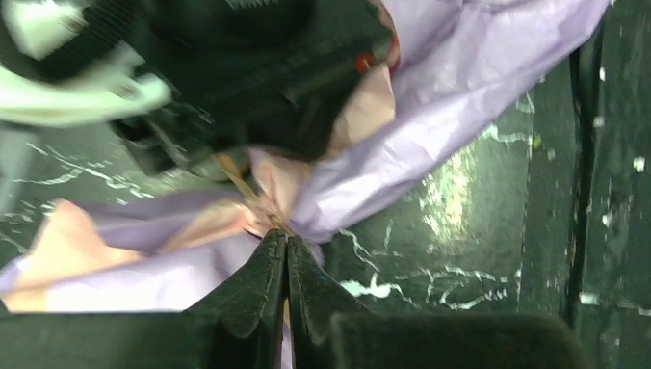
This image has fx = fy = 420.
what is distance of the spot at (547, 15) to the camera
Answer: 20.1 centimetres.
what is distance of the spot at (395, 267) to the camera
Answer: 24.0 centimetres.
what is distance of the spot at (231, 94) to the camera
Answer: 11.2 centimetres.
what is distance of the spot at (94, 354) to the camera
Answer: 3.0 centimetres.
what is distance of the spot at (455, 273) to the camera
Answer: 23.7 centimetres.
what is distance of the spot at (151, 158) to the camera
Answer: 12.2 centimetres.
